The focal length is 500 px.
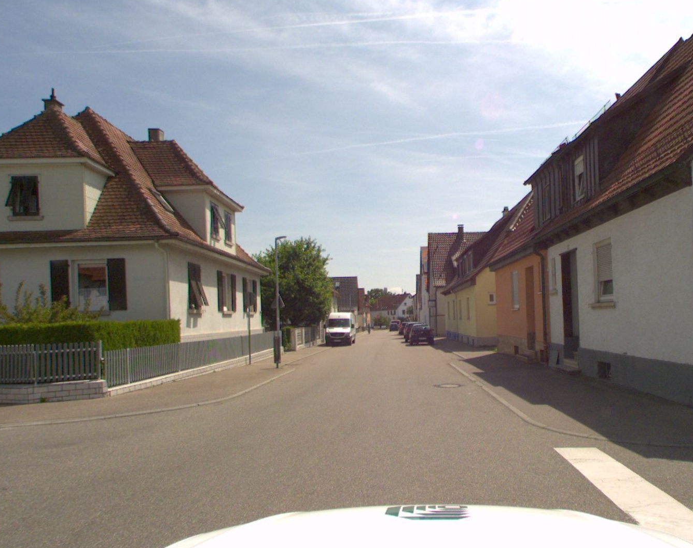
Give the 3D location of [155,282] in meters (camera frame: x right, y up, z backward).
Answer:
(-6.01, -0.34, -17.49)

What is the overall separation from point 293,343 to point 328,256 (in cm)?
1081

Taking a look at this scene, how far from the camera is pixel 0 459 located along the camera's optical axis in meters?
6.61

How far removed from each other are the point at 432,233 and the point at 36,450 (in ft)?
166

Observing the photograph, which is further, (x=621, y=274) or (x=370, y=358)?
(x=370, y=358)

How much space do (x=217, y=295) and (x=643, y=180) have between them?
17426 mm

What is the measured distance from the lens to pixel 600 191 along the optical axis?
1096 cm

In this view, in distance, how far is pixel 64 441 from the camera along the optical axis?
749cm

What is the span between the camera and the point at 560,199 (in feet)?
47.3

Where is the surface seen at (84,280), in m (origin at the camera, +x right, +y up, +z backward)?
(-10.07, -0.35, -21.66)

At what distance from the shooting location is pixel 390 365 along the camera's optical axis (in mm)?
17850

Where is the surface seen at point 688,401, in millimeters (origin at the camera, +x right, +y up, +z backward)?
(5412, -1972, -7123)

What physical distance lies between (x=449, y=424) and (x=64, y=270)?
14896 mm

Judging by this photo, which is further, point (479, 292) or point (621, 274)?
point (479, 292)

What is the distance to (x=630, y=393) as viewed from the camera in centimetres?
850

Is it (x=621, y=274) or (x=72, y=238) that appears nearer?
(x=621, y=274)

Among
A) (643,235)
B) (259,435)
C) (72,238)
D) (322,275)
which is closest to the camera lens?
(259,435)

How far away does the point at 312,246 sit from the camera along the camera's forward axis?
41.3 m

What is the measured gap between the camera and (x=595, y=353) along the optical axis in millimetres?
10817

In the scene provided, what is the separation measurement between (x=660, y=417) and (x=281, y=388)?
870 centimetres

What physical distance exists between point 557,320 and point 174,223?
546 inches

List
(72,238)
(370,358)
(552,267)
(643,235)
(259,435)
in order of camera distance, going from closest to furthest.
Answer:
(259,435) < (643,235) < (552,267) < (72,238) < (370,358)

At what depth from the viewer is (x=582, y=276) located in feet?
38.3
